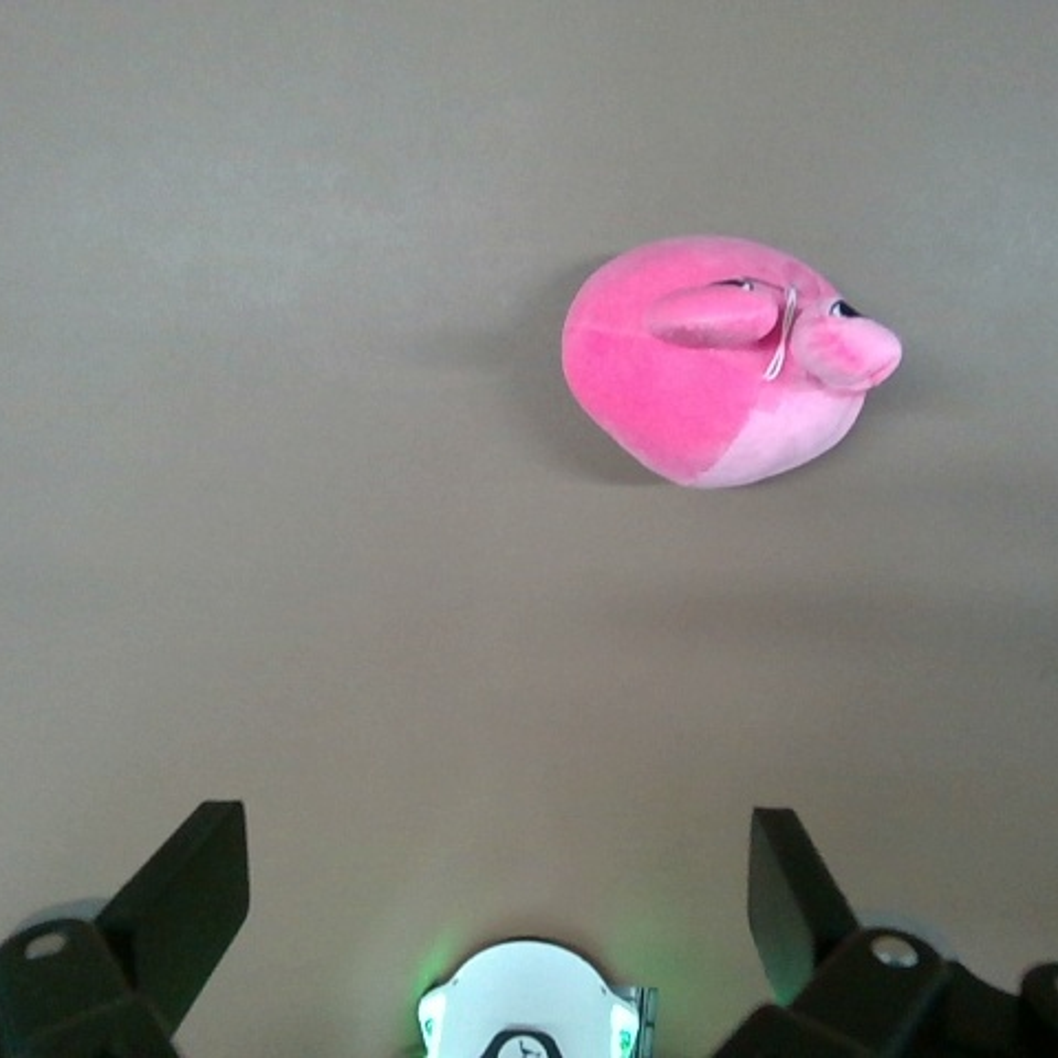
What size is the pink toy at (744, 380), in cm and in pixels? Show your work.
True size ≈ 17.0 cm
Endpoints: (604, 266), (828, 448)
Apparent size = √((828 − 604)² + (448 − 266)²) = 289 px
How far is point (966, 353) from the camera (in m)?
0.579
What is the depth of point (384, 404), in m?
0.612
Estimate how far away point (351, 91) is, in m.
0.567
